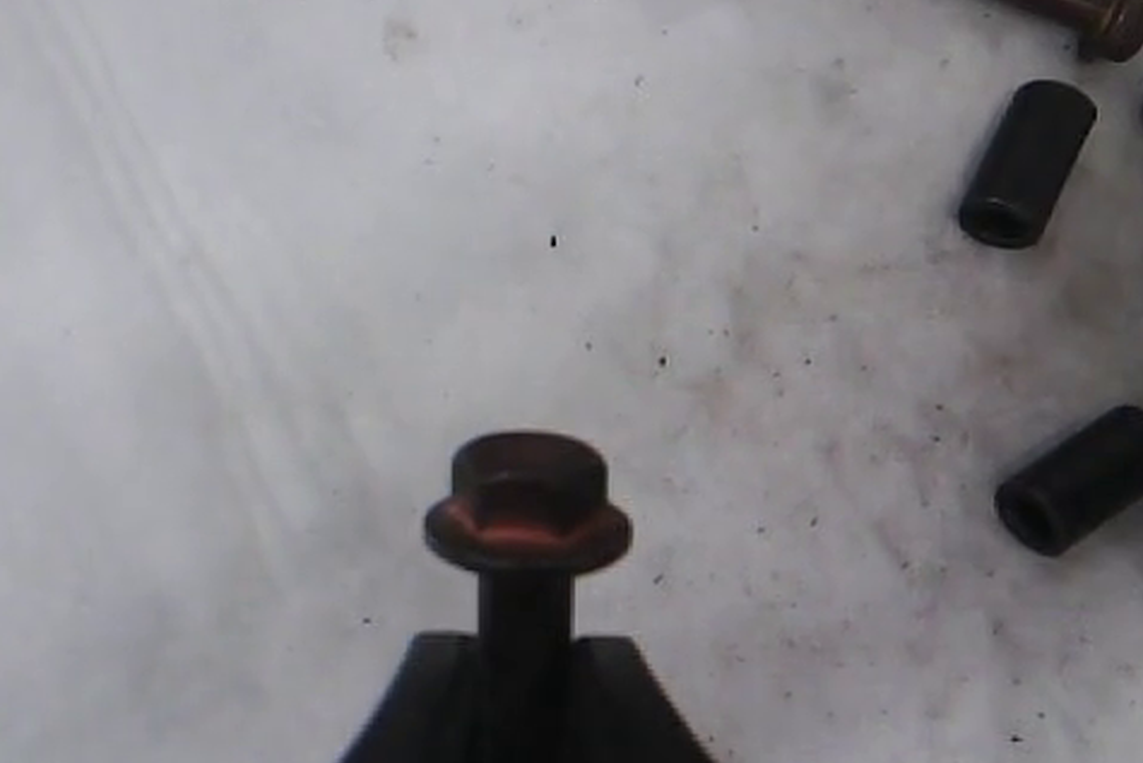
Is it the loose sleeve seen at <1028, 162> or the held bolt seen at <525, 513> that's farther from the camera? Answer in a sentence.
Between the loose sleeve seen at <1028, 162> and the held bolt seen at <525, 513>, the more distant from the lens is the loose sleeve.
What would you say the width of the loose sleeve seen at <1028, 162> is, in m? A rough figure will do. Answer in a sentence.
The breadth of the loose sleeve seen at <1028, 162> is about 0.02 metres.
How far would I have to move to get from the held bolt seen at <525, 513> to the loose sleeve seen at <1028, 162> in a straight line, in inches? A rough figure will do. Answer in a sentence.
The held bolt seen at <525, 513> and the loose sleeve seen at <1028, 162> sit about 8 inches from each other.
